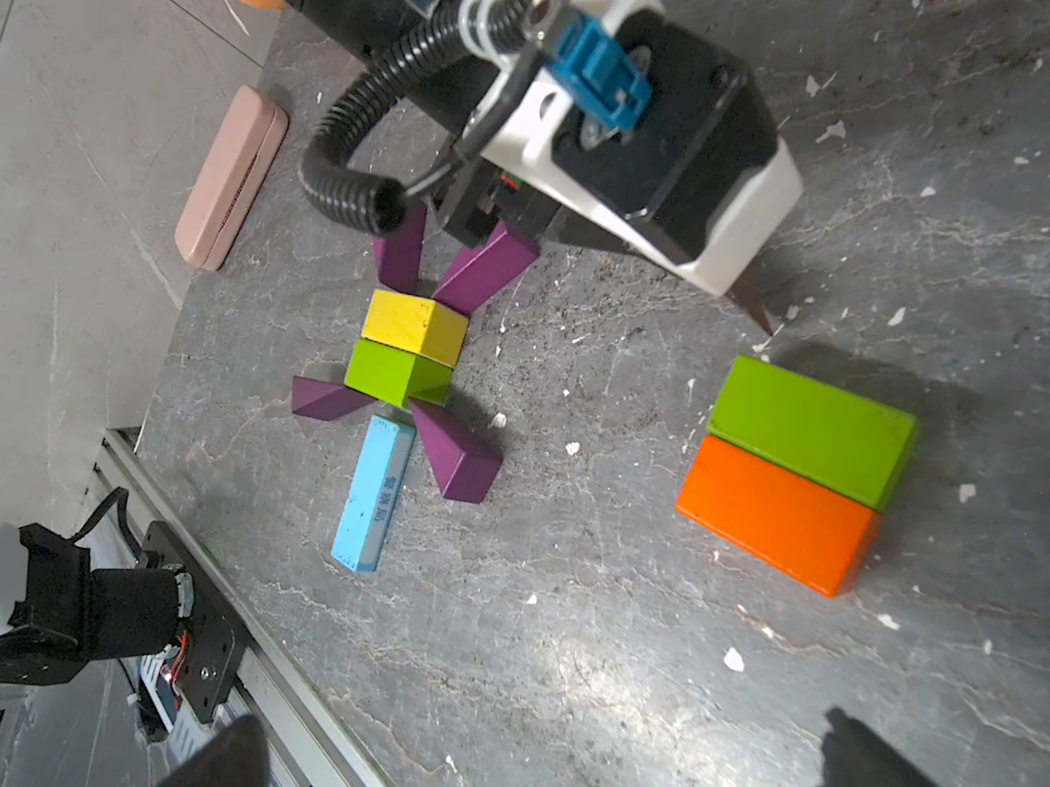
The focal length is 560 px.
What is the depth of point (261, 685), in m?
0.389
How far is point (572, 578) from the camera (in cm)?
26.3
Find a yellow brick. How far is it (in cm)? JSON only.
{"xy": [415, 326], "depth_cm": 31.7}
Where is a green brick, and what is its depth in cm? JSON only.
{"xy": [843, 440], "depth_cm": 18.1}
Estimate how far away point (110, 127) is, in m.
0.589
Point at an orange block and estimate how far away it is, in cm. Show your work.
Position in the image: (781, 516)
Opposite edges: (756, 556), (796, 475)
Size in pixels = √((796 − 756)² + (556 − 475)²) = 90 px
Actual size ≈ 2.9 cm
Distance from the camera = focal length × actual size / size in pixels = 560 × 2.9 / 90 = 18.0 cm
